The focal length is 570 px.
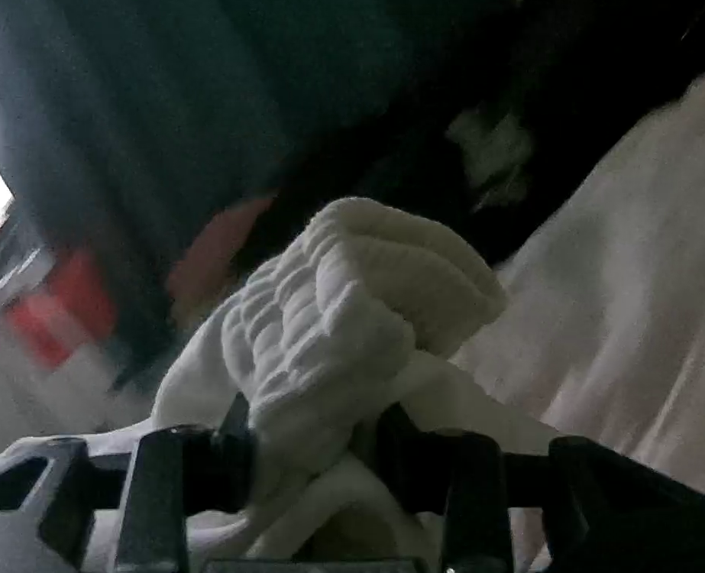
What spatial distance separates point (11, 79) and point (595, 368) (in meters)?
1.355

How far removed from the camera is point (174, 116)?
1.268 meters

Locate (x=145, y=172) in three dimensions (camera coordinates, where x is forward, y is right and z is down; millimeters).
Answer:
(1283, -495, -274)

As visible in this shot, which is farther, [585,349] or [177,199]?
[177,199]

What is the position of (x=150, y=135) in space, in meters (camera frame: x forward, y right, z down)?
(1.265, -0.480, -0.361)

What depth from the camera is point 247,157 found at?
1338 mm

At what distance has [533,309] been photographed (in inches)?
19.78

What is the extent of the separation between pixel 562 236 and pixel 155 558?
55.6cm

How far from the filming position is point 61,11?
1116 mm

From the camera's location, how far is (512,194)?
1037 millimetres

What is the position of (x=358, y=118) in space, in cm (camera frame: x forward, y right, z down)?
(136.8, 1.8, -41.6)

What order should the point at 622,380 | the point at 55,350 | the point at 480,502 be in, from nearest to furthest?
the point at 480,502, the point at 622,380, the point at 55,350

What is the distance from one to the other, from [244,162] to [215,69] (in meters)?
0.240

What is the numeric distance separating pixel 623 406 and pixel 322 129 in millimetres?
1117

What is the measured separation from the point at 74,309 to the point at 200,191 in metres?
0.443

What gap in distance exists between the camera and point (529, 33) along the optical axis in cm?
124.2

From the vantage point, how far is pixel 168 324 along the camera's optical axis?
1.353 metres

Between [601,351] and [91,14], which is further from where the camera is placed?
[91,14]

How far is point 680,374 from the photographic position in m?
0.370

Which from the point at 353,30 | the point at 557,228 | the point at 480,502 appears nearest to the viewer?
the point at 480,502

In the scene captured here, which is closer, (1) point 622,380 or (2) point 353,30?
(1) point 622,380

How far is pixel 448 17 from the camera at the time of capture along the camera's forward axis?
1346 mm

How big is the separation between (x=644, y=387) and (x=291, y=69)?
115.4 centimetres
